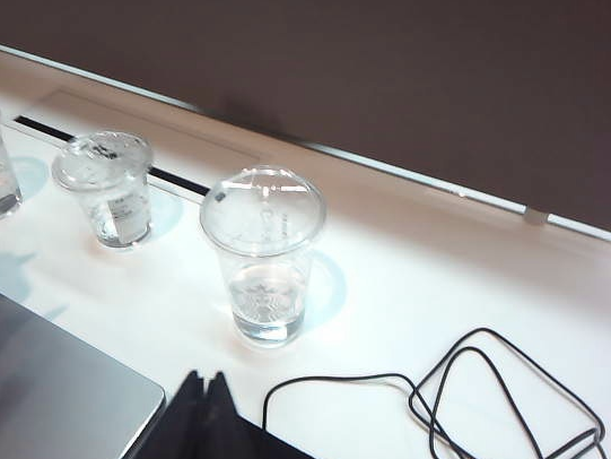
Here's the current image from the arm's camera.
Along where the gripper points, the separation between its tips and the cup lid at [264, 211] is 25.7 cm.
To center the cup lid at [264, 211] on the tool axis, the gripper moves 0.9 cm right and 12.9 cm down.
